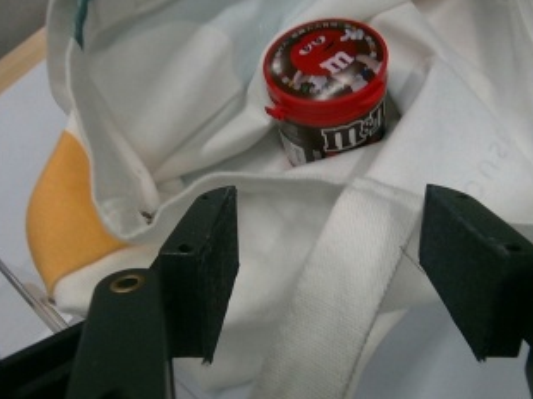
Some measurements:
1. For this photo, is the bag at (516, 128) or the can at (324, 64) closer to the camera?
The can is closer.
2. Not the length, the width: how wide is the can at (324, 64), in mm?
Best guess: 56 mm.
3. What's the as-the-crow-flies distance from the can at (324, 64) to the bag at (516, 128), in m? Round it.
My estimate is 0.12 m.
